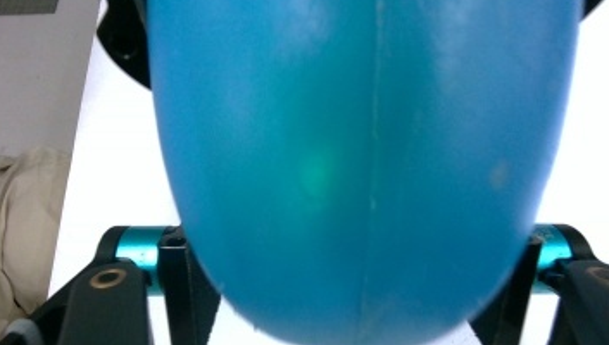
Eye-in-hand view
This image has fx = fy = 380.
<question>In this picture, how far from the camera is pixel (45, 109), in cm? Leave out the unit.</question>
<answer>84.9</answer>
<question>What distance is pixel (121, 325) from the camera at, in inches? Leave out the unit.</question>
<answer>2.0</answer>
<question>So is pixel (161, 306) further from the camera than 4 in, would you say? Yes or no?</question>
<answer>yes</answer>
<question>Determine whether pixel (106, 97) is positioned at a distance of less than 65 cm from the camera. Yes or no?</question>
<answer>yes</answer>
